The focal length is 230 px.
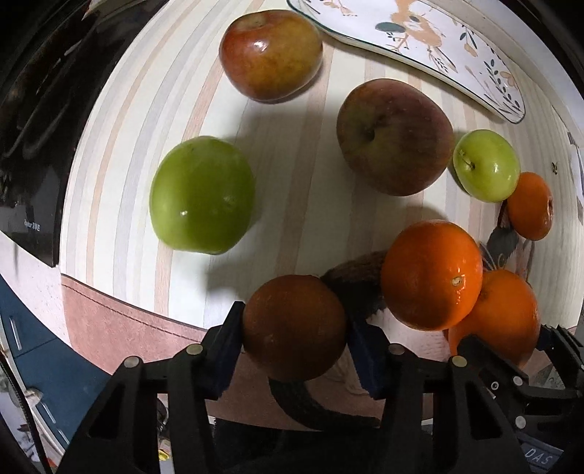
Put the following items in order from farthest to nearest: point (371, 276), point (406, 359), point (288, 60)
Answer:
point (371, 276), point (288, 60), point (406, 359)

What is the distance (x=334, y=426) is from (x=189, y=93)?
26.5 centimetres

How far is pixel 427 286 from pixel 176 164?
0.12 meters

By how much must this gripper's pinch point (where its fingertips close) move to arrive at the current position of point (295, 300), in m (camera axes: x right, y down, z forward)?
(0.001, -0.013, -0.041)

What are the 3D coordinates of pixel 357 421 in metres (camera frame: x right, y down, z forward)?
(0.048, 0.132, 0.126)

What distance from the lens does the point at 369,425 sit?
0.412 ft

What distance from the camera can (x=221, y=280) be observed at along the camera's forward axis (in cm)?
12.3

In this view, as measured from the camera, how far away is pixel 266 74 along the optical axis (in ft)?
0.29

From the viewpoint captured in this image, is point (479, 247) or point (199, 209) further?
point (479, 247)

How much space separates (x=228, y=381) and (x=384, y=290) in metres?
0.08

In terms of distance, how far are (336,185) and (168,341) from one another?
5.76 inches

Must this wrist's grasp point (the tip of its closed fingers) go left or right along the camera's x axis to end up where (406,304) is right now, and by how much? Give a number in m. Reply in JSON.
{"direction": "right", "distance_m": 0.051}

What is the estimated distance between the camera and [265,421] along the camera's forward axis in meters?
0.12

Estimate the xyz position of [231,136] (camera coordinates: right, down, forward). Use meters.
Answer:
(-0.037, -0.067, 0.120)

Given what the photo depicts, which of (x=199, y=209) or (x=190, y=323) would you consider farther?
(x=190, y=323)

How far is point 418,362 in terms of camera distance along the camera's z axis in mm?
63

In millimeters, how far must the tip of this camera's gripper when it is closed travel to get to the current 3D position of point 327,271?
29

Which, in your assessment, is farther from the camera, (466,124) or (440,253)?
(466,124)

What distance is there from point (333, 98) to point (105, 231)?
184 millimetres

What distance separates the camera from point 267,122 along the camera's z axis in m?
0.12

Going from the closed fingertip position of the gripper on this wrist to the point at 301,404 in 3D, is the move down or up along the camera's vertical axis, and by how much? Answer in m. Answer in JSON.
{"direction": "down", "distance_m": 0.073}

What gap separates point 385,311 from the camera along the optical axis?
126mm

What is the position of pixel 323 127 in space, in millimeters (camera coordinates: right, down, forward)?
(19, -73, 122)

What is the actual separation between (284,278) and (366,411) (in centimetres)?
12.6

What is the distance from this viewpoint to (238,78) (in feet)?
0.30

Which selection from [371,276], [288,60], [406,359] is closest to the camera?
[406,359]

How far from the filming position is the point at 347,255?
125 millimetres
